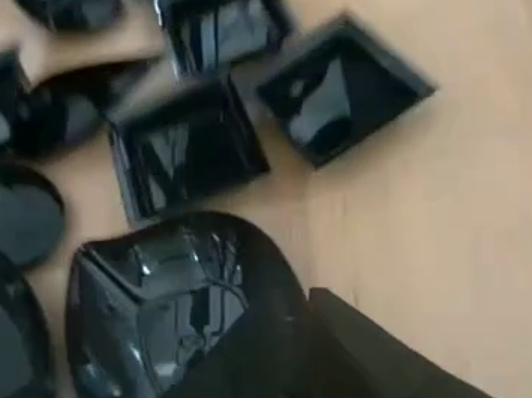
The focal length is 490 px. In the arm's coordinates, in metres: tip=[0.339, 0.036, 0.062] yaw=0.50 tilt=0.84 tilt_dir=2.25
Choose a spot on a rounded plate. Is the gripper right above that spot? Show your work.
Rounded plate: at (180, 313)
Spot straight below the gripper: (320, 371)
Gap right in the picture ≈ -0.044 m
Gap up in the picture ≈ 0.015 m
Picture right, in the arm's axes = (cos(yaw), sin(yaw)) = (cos(0.50), sin(0.50)) = (0.878, 0.479)
Picture up, in the arm's axes = (-sin(yaw), cos(yaw)) = (-0.479, 0.878)
Move = gap right · picture right + gap up · picture up = -0.044 · (0.878, 0.479) + 0.015 · (-0.479, 0.878) = (-0.046, -0.008) m
New position = tip + move = (0.339, 0.036) + (-0.046, -0.008) = (0.293, 0.028) m
Distance to move = √((-0.046)² + (-0.008)²) = 0.047 m
Lined up (within 0.02 m)? 0.047 ≥ 0.02, so no
